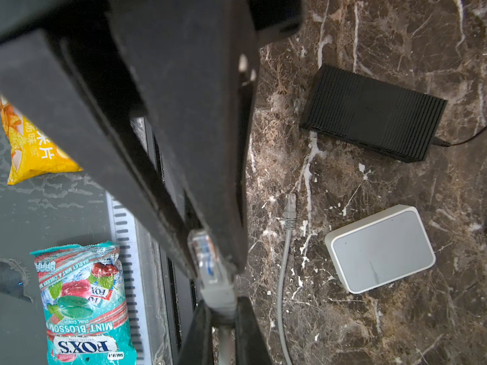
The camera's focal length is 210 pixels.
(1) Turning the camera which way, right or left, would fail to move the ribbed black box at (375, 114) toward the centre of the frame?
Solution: left
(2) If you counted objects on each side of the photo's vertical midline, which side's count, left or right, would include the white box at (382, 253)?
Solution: right
